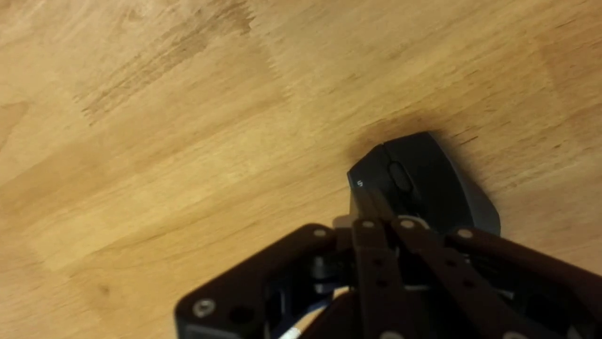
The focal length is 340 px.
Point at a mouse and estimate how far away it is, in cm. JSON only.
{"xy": [408, 181], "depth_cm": 19.0}
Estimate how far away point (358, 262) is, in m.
0.10
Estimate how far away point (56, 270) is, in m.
0.29
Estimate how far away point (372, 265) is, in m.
0.10
